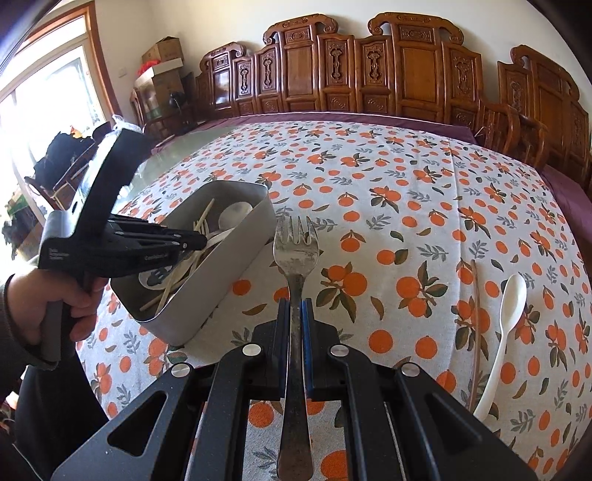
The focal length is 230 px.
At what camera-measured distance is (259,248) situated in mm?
264

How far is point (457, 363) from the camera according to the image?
0.137 metres

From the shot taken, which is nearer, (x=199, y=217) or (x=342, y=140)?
(x=199, y=217)

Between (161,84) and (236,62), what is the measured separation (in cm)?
71.3

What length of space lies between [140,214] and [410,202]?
0.511m

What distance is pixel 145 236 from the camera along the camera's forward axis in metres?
0.157

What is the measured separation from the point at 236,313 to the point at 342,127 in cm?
54.9

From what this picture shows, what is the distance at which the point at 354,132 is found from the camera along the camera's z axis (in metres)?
0.512

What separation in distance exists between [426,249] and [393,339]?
11.5 centimetres

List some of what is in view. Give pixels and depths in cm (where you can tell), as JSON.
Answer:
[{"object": "white plastic spoon", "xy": [507, 326]}, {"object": "steel fork", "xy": [296, 244], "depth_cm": 14.8}]

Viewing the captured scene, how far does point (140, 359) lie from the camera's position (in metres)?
0.184

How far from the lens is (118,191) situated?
11.6 centimetres

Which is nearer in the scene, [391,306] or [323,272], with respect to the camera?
[391,306]

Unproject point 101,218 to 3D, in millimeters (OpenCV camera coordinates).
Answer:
(-130, -21, 111)

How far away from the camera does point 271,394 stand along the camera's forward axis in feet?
0.214

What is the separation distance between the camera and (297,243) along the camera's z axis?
0.148 m

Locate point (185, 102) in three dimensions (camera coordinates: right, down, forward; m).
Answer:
(-0.918, -1.237, 1.462)

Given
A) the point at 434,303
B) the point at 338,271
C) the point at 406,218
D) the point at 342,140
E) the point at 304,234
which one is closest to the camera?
the point at 304,234
